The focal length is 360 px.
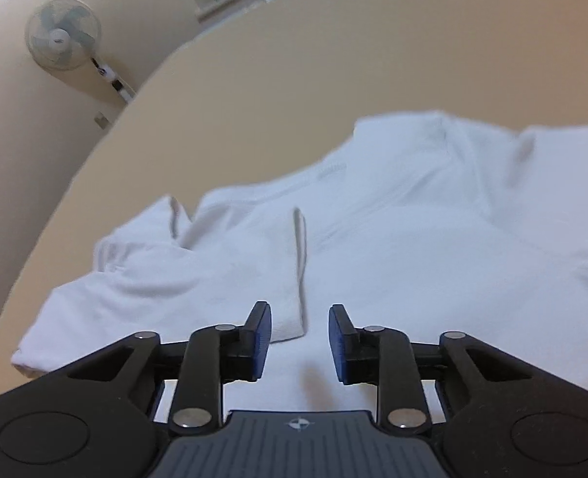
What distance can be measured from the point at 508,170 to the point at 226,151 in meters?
0.34

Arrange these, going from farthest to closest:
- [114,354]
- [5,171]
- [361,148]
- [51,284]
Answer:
1. [5,171]
2. [51,284]
3. [361,148]
4. [114,354]

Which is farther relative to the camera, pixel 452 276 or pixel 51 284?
pixel 51 284

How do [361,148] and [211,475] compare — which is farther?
[361,148]

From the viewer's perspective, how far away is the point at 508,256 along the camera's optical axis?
0.20m

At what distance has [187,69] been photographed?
94.1 cm

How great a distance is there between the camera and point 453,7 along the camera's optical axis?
459 mm

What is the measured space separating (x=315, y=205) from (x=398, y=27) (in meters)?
0.38

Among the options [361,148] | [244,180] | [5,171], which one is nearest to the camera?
[361,148]

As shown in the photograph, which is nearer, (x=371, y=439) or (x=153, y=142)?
(x=371, y=439)

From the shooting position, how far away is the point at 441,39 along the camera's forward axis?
1.330ft

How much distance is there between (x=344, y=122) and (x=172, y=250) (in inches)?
8.79

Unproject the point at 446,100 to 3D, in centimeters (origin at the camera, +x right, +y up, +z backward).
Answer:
(15.1, 13.7, -32.3)

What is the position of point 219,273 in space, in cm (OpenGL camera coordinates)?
(-6.2, -2.9, -30.1)

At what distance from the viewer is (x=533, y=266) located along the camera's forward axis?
0.602 feet

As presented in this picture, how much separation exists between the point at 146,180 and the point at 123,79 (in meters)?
1.85

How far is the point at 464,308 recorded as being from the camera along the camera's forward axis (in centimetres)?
19.3

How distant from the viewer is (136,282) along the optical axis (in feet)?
1.09

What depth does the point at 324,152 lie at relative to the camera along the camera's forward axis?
1.173 feet

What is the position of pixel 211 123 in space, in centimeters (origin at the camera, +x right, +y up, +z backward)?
(-13.4, 18.4, -55.6)

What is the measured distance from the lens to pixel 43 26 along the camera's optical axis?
1367 millimetres

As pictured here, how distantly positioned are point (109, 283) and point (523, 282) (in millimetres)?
378

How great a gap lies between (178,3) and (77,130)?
36.95 inches
